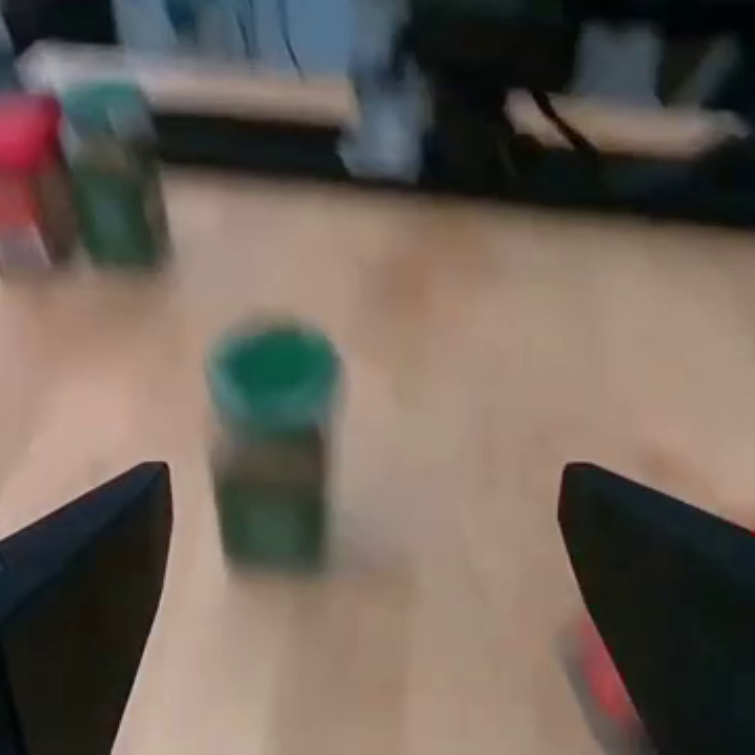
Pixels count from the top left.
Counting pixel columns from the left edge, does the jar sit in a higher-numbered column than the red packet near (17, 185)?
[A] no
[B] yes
[B] yes
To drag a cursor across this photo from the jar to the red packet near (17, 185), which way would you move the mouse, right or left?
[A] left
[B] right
[A] left
